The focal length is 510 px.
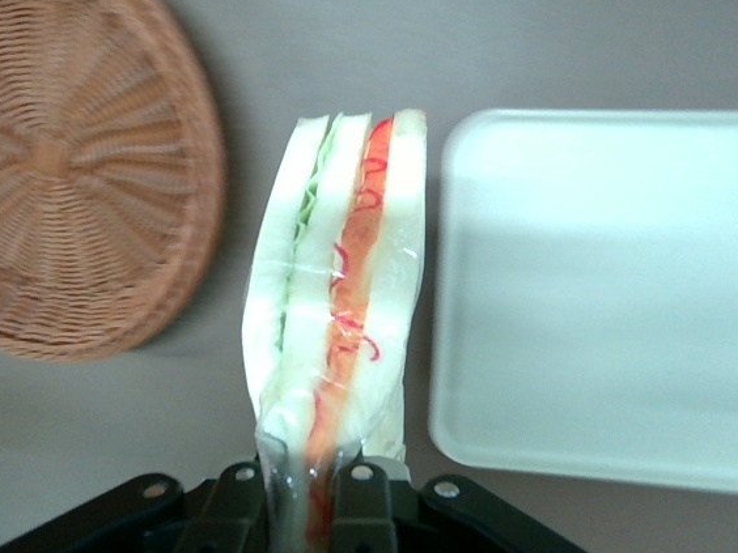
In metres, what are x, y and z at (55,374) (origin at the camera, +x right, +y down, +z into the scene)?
(-0.277, 0.087, 0.440)

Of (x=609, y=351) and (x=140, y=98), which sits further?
(x=609, y=351)

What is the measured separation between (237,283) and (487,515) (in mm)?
319

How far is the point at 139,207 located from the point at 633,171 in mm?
346

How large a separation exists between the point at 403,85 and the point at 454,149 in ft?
0.18

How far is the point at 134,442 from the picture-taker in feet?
1.48

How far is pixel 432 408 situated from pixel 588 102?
0.804 ft

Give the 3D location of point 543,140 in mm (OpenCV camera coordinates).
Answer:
(115, -90, 336)

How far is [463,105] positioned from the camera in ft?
1.11

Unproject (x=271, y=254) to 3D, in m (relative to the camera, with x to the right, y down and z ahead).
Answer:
(-0.029, -0.007, 0.148)

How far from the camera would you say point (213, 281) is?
15.49 inches

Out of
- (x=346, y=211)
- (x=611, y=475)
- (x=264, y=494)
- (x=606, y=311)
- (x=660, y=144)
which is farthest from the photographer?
(x=611, y=475)

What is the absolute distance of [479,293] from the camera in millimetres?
370

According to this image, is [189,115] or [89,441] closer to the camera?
[189,115]

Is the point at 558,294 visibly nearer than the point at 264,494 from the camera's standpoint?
No

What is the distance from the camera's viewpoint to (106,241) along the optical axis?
38.2cm

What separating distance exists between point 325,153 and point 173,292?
0.21m

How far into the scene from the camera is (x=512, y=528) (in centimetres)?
9.7

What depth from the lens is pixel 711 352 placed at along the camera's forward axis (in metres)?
0.36

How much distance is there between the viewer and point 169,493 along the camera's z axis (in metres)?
0.11

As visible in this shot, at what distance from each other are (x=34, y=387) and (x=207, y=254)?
25.5 cm

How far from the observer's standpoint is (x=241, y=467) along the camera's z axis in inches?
4.64

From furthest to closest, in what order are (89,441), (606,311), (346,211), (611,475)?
1. (89,441)
2. (611,475)
3. (606,311)
4. (346,211)
